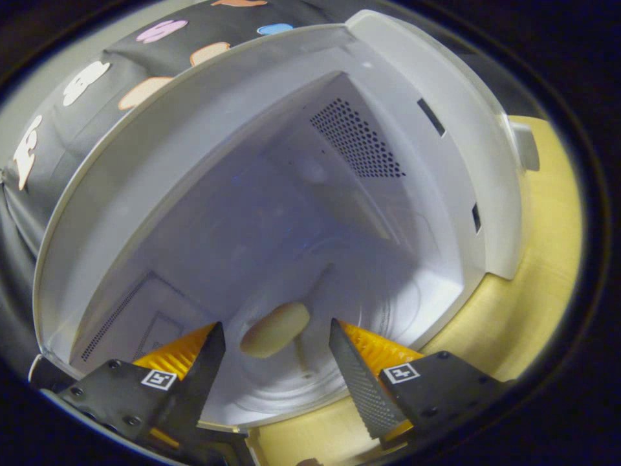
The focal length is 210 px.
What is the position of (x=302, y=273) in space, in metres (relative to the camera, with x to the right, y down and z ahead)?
(-0.010, 0.060, 0.268)

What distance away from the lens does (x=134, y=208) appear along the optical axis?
4.8 centimetres

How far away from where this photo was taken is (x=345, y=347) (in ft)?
0.357

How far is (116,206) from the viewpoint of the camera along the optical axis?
4.4 centimetres

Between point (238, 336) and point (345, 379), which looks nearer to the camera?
point (345, 379)

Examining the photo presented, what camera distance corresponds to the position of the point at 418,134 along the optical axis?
8.1 cm

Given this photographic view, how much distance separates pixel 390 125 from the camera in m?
0.080

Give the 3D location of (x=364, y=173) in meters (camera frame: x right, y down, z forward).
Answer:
(0.039, -0.046, 0.137)

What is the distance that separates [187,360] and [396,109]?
173 millimetres

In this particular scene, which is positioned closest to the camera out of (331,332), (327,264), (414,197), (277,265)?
(414,197)

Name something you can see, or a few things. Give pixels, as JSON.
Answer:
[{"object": "white microwave", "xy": [259, 129]}, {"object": "glass turntable", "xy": [324, 364]}]

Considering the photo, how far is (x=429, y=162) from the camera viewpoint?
0.288 ft

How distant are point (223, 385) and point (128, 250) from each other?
0.215m

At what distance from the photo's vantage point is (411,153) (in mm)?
88

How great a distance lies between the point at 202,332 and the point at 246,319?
156mm

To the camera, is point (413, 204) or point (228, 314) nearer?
point (413, 204)

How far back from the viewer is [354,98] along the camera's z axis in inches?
3.02

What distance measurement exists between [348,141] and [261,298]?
24.6 cm
